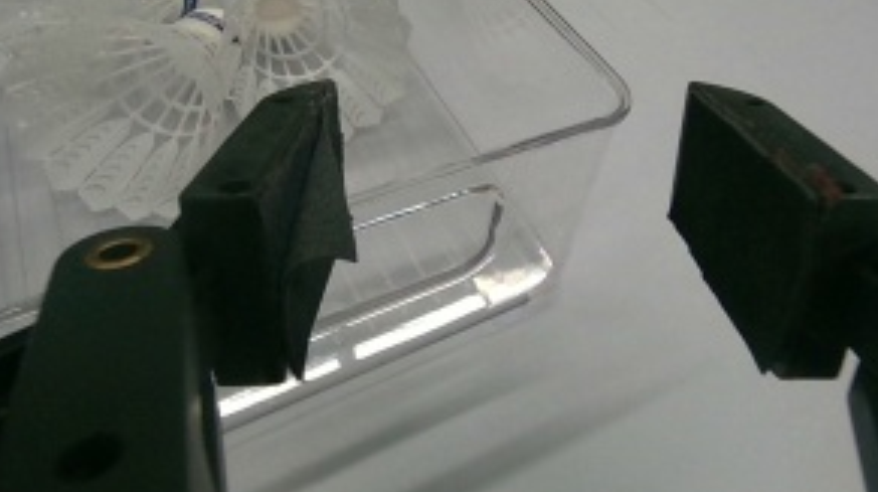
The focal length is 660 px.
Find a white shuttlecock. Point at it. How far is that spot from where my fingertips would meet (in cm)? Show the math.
Where the fingertips would meet: pixel (509, 147), depth ≈ 10.8 cm
White shuttlecock: pixel (318, 25), depth ≈ 24.5 cm
Forward = object depth - fingertip depth = 24.5 - 10.8 = 13.7 cm
Right of the fingertips ≈ -6.6 cm
Down from the fingertips ≈ -5.1 cm
Total distance = √(forward² + right² + down²) = √(13.7² + (-6.6)² + (-5.1)²) = 16.0 cm
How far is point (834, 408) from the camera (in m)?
0.187
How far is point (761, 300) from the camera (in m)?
0.088
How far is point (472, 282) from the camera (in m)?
0.199
